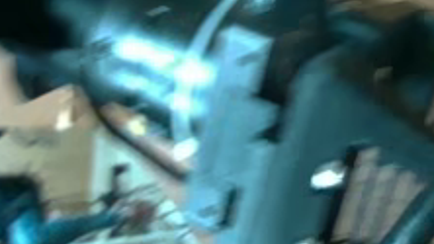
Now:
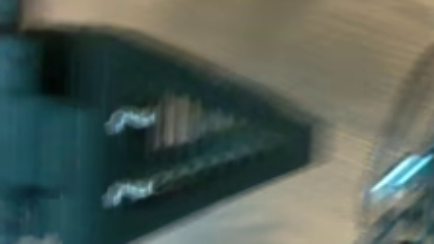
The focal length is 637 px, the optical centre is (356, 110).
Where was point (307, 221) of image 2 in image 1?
out of view
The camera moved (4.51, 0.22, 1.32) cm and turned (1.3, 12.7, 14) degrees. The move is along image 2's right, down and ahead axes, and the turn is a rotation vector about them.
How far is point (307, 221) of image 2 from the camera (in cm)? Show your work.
In image 1: out of view, so can't triangulate
Depth by eye ≈ 39.4 cm
